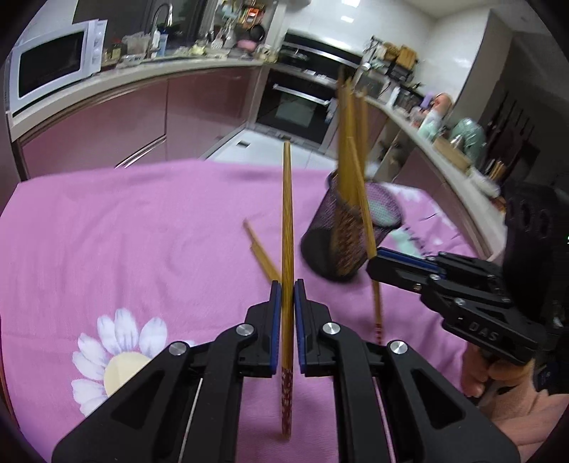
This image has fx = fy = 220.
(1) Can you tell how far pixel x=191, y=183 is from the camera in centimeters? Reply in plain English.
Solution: Looks like 26.0 cm.
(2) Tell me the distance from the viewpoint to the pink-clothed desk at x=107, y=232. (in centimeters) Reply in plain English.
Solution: About 17.5 cm.
